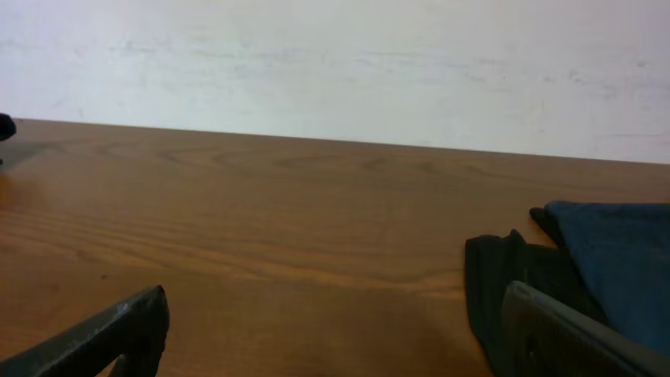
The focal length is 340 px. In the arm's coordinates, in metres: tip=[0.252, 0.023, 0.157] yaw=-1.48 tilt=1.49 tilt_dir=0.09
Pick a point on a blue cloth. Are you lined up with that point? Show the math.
Blue cloth: at (615, 234)
Spot straight below the gripper: below the picture
Gap right in the picture ≈ 0.293 m
Gap up in the picture ≈ 0.219 m
Picture right, in the arm's axes = (cos(yaw), sin(yaw)) = (cos(-1.48), sin(-1.48)) = (0.091, -0.996)
Picture up, in the arm's axes = (-sin(yaw), cos(yaw)) = (0.996, 0.091)
Move = gap right * picture right + gap up * picture up = 0.293 * (0.091, -0.996) + 0.219 * (0.996, 0.091) = (0.245, -0.272) m
New position = tip + move = (0.252, 0.023) + (0.245, -0.272) = (0.497, -0.249) m
Length of the move = sqrt(0.245^2 + (-0.272)^2) = 0.366 m
Lined up (within 0.02 m)? 0.366 >= 0.02, so no
